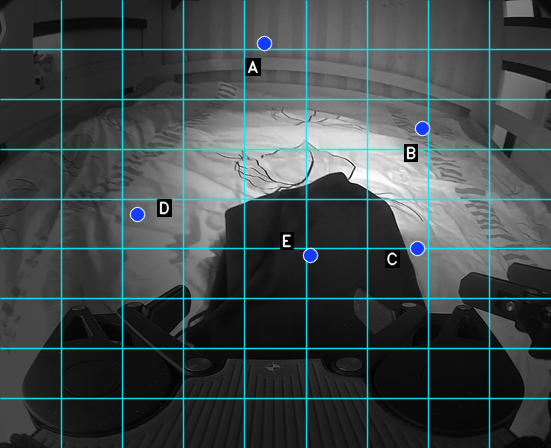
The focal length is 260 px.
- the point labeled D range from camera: 0.382 m.
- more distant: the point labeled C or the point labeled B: The point labeled B.
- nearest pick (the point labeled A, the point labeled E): The point labeled E.
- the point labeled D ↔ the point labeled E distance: 0.296 m.
